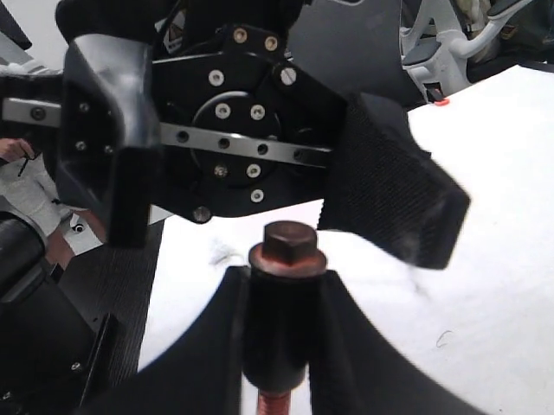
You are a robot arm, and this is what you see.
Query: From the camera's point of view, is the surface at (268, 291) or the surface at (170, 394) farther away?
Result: the surface at (268, 291)
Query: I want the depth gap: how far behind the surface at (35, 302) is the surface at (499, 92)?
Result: ~0.228 m
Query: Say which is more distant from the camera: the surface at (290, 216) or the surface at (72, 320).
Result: the surface at (290, 216)
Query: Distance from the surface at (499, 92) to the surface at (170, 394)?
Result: ~0.642 m
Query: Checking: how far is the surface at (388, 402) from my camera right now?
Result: ~0.064 m
